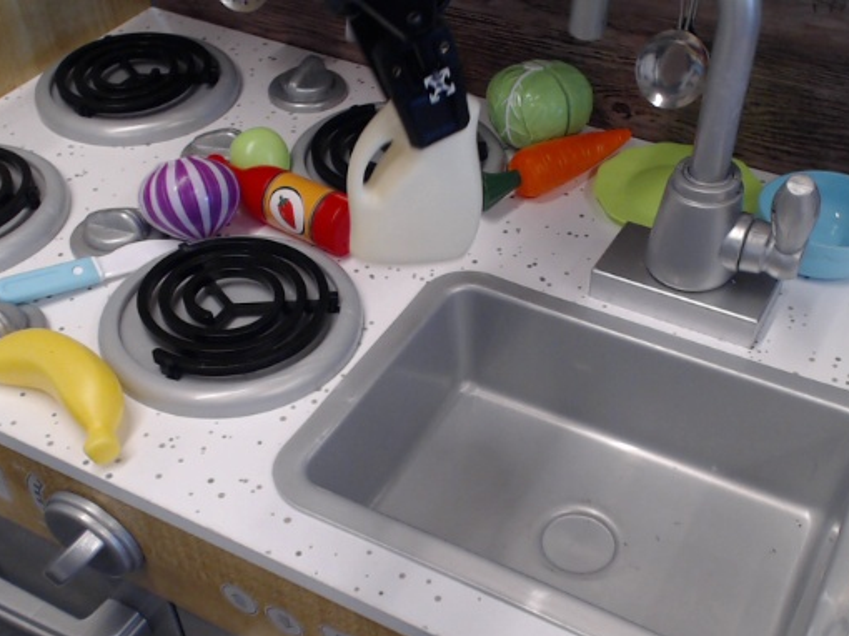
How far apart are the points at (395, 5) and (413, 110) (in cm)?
3.9
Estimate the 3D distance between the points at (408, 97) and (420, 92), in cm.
0.5
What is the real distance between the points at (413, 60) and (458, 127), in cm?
4.3
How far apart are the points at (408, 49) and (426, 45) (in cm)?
0.7
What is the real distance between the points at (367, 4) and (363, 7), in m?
0.002
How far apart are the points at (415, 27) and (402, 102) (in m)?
0.035
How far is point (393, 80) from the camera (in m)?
0.378
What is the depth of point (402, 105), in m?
0.387
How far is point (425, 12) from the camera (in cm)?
36.0
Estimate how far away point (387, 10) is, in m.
0.369
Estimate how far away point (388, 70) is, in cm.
37.5
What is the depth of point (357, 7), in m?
0.380
